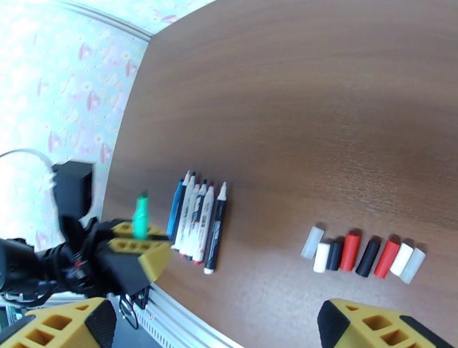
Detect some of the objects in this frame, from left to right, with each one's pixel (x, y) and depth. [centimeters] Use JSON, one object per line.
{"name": "white marker", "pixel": [188, 248], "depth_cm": 38.2}
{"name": "white marker", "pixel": [205, 217], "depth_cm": 36.7}
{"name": "black marker", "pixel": [214, 241], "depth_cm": 35.1}
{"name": "white marker cap", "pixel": [222, 195], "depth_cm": 35.7}
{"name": "white marker cap", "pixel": [316, 234], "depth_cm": 25.7}
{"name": "white marker cap", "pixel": [323, 250], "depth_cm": 24.5}
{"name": "black marker cap", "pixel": [336, 246], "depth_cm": 23.5}
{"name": "red marker cap", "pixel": [352, 242], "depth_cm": 22.3}
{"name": "black marker cap", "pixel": [363, 269], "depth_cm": 21.1}
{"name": "red marker cap", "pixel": [390, 252], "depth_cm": 19.3}
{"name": "white marker cap", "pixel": [405, 251], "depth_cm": 18.2}
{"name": "white marker cap", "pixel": [418, 256], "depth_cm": 17.2}

